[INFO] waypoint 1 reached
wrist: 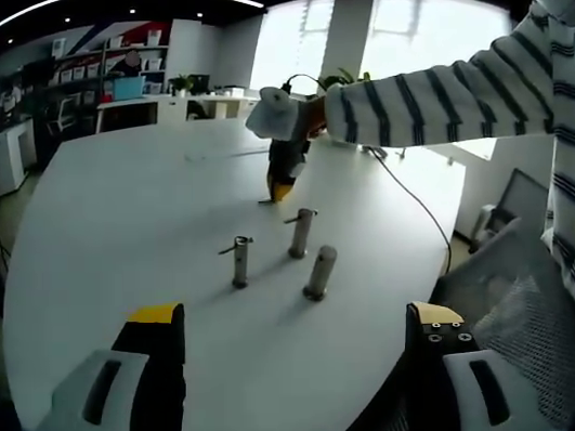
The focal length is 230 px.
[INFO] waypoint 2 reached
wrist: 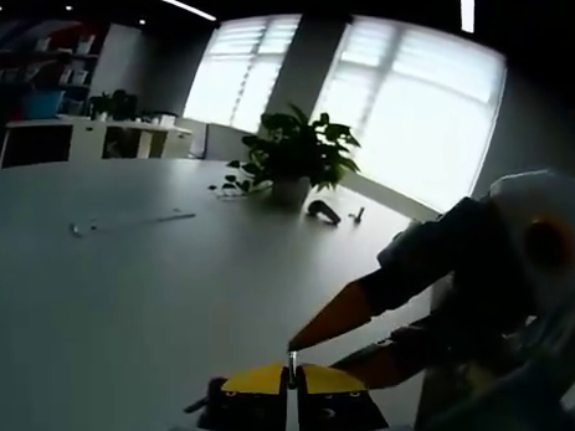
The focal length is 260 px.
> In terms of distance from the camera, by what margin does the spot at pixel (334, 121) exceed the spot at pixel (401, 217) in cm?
approximately 98.1cm
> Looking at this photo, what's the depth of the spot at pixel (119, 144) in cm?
approximately 338.3cm
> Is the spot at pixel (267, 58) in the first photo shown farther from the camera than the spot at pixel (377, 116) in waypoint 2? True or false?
true
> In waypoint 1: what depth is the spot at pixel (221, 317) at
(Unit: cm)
approximately 20.5cm
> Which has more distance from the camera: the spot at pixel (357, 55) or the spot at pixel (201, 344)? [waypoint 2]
the spot at pixel (357, 55)
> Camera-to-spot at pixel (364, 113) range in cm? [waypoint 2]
approximately 241.6cm
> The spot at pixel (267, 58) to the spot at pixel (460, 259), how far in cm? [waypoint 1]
approximately 417.7cm
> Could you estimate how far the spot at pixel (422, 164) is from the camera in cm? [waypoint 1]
approximately 100.3cm
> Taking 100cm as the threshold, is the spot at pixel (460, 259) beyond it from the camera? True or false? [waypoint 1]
true
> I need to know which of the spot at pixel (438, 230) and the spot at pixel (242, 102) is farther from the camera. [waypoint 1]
the spot at pixel (242, 102)
